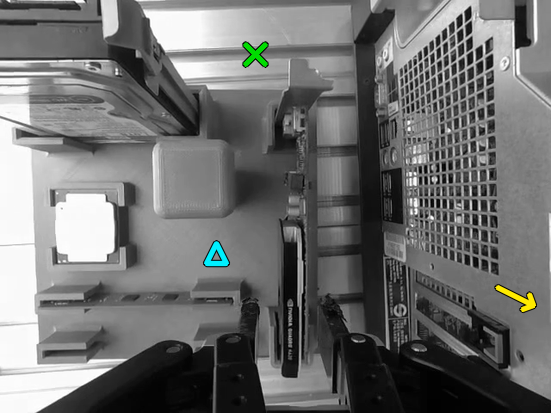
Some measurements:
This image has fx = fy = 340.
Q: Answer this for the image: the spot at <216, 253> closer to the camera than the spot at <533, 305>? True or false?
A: False.
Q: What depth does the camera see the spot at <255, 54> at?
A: 0.265 metres.
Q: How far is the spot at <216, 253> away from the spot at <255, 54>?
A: 0.159 metres
